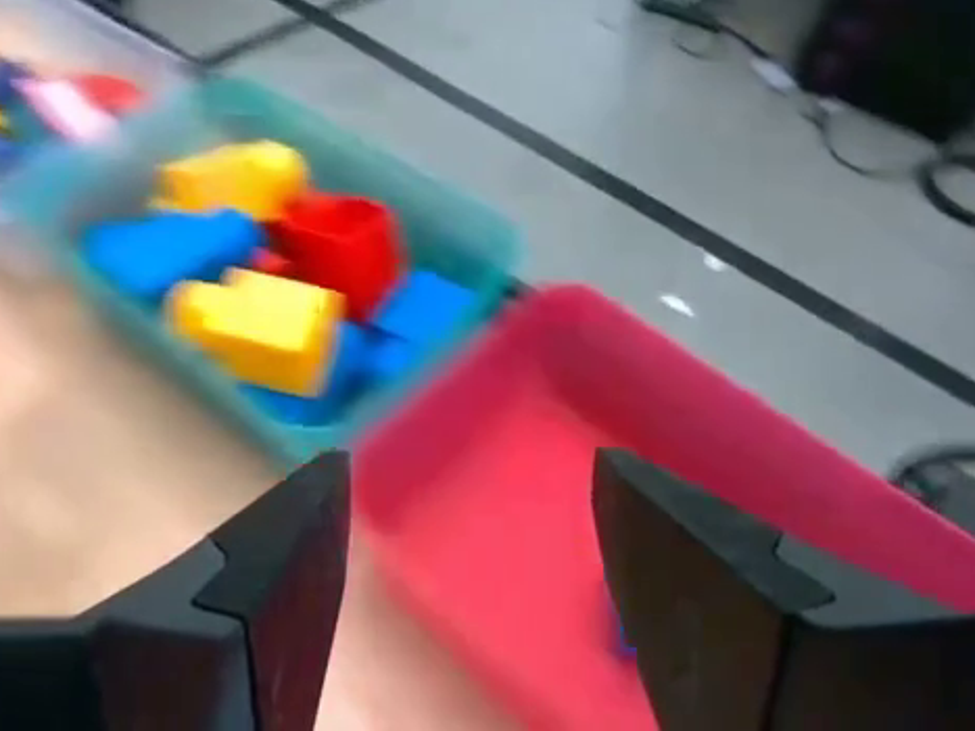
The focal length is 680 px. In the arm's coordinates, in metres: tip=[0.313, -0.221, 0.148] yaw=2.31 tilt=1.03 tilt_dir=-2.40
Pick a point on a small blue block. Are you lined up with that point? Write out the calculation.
Small blue block: pixel (424, 310)
Spot straight below the gripper: (440, 692)
Offset right in the image ≈ -0.004 m
Offset up in the image ≈ 0.138 m
Image right, in the arm's axes = (cos(yaw), sin(yaw)) = (cos(2.31), sin(2.31)) = (-0.674, 0.739)
Image up, in the arm's axes = (-sin(yaw), cos(yaw)) = (-0.739, -0.674)
Move = offset right * image right + offset up * image up = -0.004 * (-0.674, 0.739) + 0.138 * (-0.739, -0.674) = (-0.099, -0.096) m
Target = tip + move = (0.313, -0.221) + (-0.099, -0.096) = (0.214, -0.317) m
Distance to move = sqrt((-0.099)^2 + (-0.096)^2) = 0.138 m
Lined up (within 0.02 m)? 0.138 >= 0.02, so no
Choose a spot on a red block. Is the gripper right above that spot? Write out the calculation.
Red block: pixel (335, 232)
Spot straight below the gripper: (440, 692)
Offset right in the image ≈ -0.042 m
Offset up in the image ≈ 0.165 m
Image right, in the arm's axes = (cos(yaw), sin(yaw)) = (cos(2.31), sin(2.31)) = (-0.674, 0.739)
Image up, in the arm's axes = (-sin(yaw), cos(yaw)) = (-0.739, -0.674)
Move = offset right * image right + offset up * image up = -0.042 * (-0.674, 0.739) + 0.165 * (-0.739, -0.674) = (-0.094, -0.142) m
Target = tip + move = (0.313, -0.221) + (-0.094, -0.142) = (0.219, -0.363) m
Distance to move = sqrt((-0.094)^2 + (-0.142)^2) = 0.170 m
Lined up (within 0.02 m)? 0.170 >= 0.02, so no
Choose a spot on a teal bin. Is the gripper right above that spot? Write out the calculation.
Teal bin: pixel (460, 239)
Spot straight below the gripper: (440, 692)
Offset right in the image ≈ 0.012 m
Offset up in the image ≈ 0.164 m
Image right, in the arm's axes = (cos(yaw), sin(yaw)) = (cos(2.31), sin(2.31)) = (-0.674, 0.739)
Image up, in the arm's axes = (-sin(yaw), cos(yaw)) = (-0.739, -0.674)
Move = offset right * image right + offset up * image up = 0.012 * (-0.674, 0.739) + 0.164 * (-0.739, -0.674) = (-0.129, -0.102) m
Target = tip + move = (0.313, -0.221) + (-0.129, -0.102) = (0.184, -0.323) m
Distance to move = sqrt((-0.129)^2 + (-0.102)^2) = 0.164 m
Lined up (within 0.02 m)? 0.164 >= 0.02, so no
